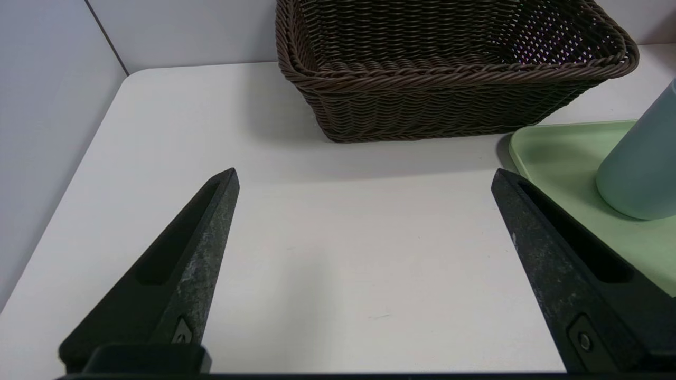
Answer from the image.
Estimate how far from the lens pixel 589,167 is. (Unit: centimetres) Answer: 32.0 centimetres
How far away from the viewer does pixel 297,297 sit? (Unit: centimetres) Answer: 25.3 centimetres
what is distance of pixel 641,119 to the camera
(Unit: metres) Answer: 0.259 metres
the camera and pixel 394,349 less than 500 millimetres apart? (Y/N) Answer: Y
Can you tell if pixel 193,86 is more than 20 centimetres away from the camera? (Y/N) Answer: Y
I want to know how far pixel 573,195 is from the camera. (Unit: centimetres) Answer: 30.2 centimetres
